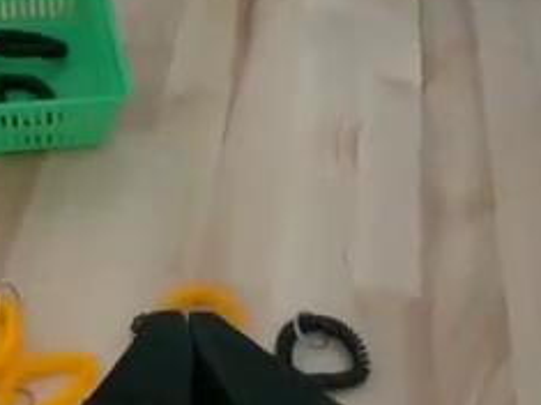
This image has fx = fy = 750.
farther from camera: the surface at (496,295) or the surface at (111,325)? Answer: My answer is the surface at (496,295).
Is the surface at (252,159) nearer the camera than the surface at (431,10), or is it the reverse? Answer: Closer: the surface at (252,159)
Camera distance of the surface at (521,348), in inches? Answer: The camera is 18.4 inches from the surface at (521,348).
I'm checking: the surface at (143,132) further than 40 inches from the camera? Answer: no
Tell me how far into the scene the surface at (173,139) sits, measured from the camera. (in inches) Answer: The surface at (173,139) sits about 19.9 inches away.
